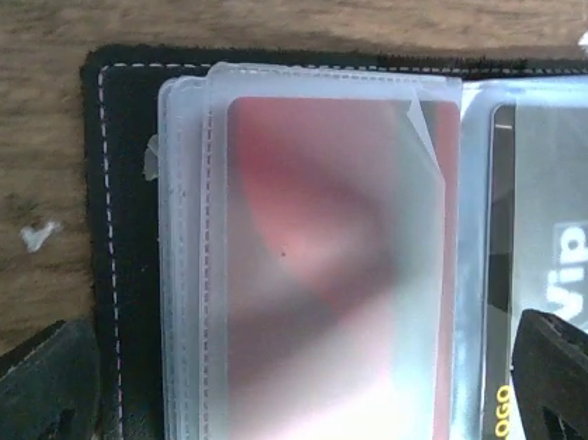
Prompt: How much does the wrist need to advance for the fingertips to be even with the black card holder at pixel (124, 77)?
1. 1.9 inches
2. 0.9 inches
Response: 2. 0.9 inches

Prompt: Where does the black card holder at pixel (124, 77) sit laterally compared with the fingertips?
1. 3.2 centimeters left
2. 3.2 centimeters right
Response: 1. 3.2 centimeters left

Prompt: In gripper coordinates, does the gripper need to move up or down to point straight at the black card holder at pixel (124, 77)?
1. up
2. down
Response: 1. up

